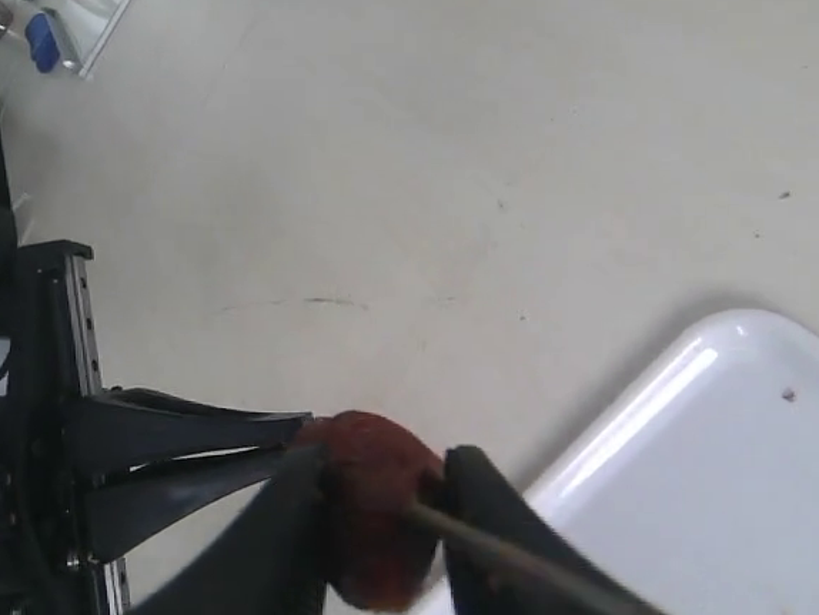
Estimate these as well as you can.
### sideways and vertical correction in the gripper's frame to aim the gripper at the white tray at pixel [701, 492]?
12.2 cm to the right; 9.0 cm down

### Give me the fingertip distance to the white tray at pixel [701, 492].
19.7 cm

